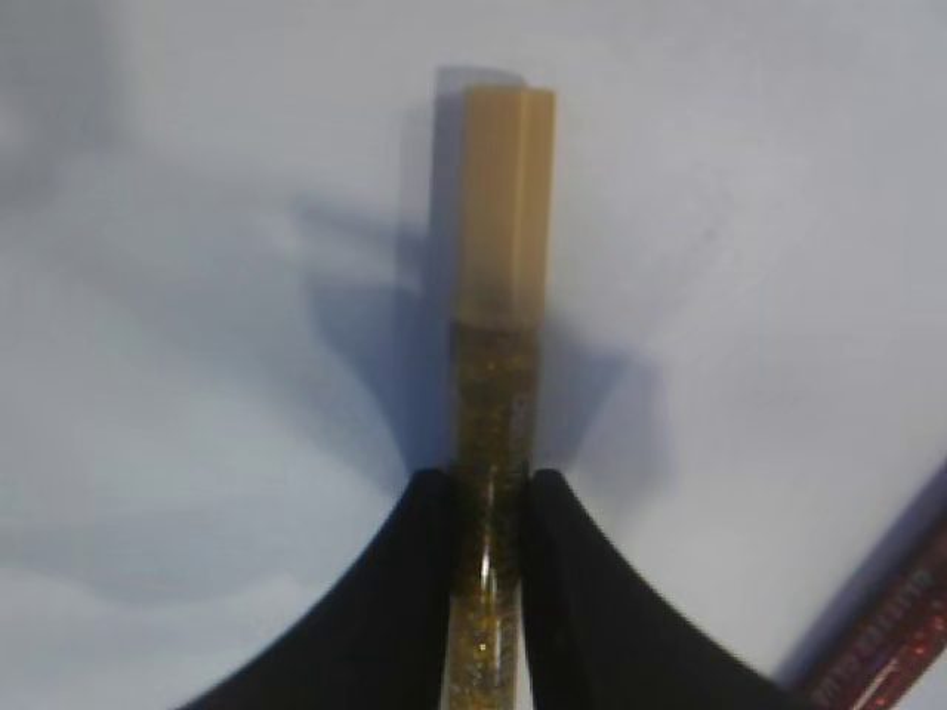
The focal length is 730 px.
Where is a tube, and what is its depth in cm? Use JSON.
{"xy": [502, 295], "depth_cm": 10.3}
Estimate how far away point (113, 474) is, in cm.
11.6
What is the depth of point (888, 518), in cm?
13.6
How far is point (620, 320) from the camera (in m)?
0.115
